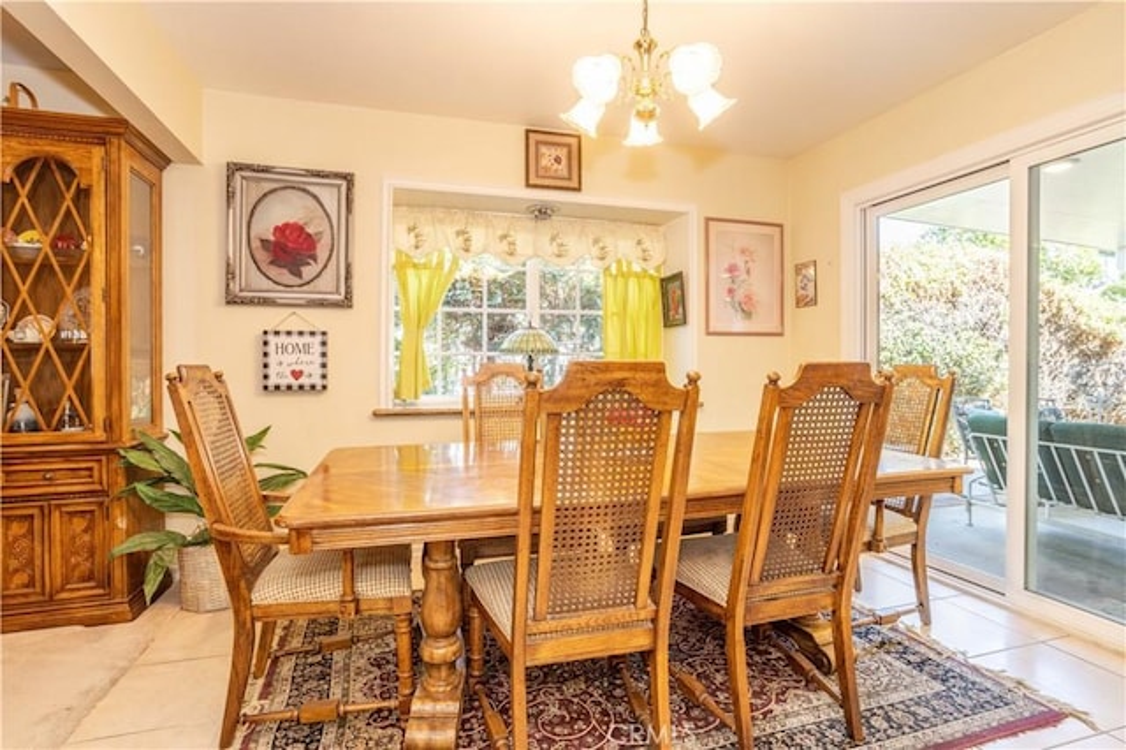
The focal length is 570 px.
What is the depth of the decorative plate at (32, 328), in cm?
238.1
